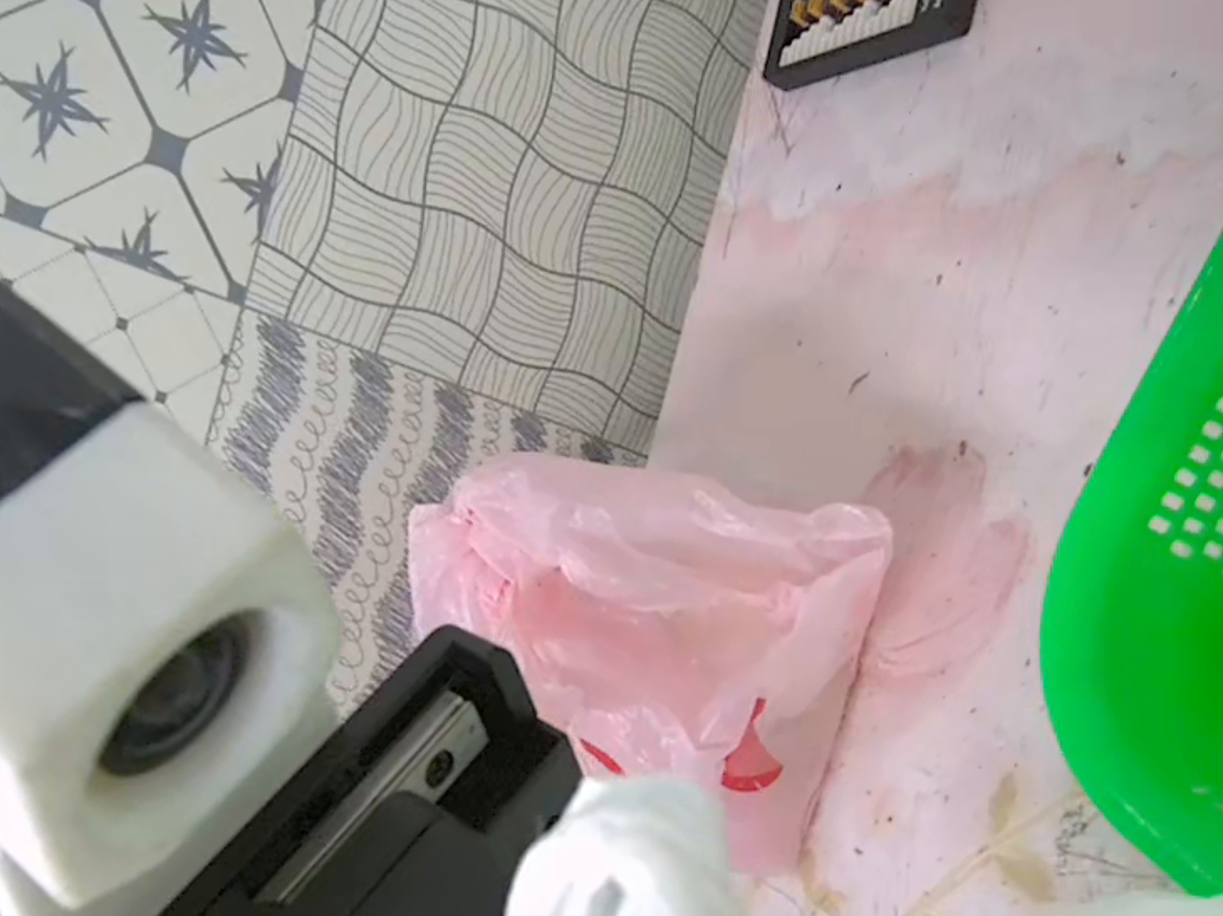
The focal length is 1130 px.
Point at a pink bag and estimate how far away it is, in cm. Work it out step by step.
Location: (675, 603)
Endpoints: (411, 576), (846, 702)
Span in pixels = sqrt((846 - 411)**2 + (702 - 576)**2) = 453 px
Physical span ~ 20.7 cm
Distance = focal length * physical span / span in pixels = 1130 * 20.7 / 453 = 51.6 cm
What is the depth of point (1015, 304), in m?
0.501
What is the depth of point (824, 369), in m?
0.595
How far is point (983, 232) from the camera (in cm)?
52.3
